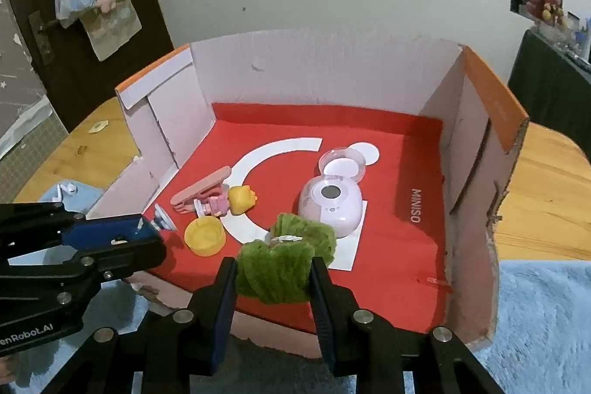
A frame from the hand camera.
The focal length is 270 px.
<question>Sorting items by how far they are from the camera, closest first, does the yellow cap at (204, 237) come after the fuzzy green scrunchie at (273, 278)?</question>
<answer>Yes.</answer>
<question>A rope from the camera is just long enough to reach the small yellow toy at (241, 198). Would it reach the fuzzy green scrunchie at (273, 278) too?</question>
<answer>Yes.</answer>
